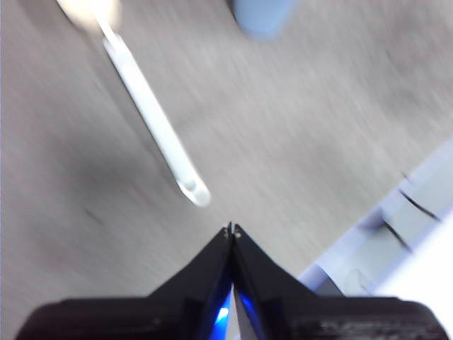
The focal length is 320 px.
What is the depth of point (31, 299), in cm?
24.5
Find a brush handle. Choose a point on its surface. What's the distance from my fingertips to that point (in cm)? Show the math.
Where the fingertips would meet: at (231, 235), depth ≈ 13.3 cm
Brush handle: at (192, 187), depth ≈ 29.8 cm
Ahead = object depth - fingertip depth = 29.8 - 13.3 = 16.5 cm
Right of the fingertips ≈ -3.6 cm
Down from the fingertips ≈ -1.1 cm
Total distance = sqrt(ahead^2 + right^2 + down^2) = sqrt(16.5^2 + (-3.6)^2 + (-1.1)^2) = 16.9 cm
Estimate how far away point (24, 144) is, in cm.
28.2
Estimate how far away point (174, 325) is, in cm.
5.2
